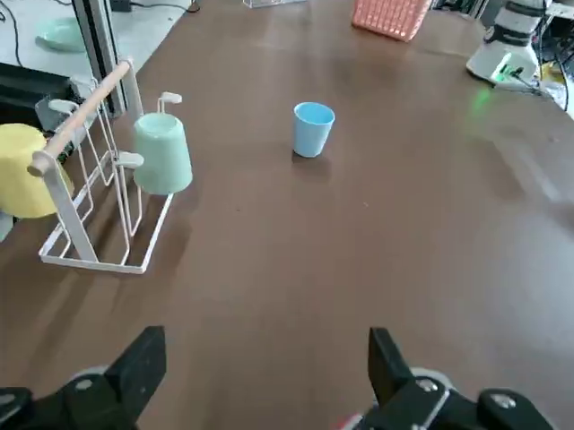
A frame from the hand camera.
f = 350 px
Vertical direction from the gripper axis to the mint cup at pixel (163, 152) in wrist view:
up
the mint cup at pixel (163, 152) left-right offset relative to the gripper (centimeters):
left by 14
distance from camera to the mint cup at pixel (163, 152) (centimeters):
41
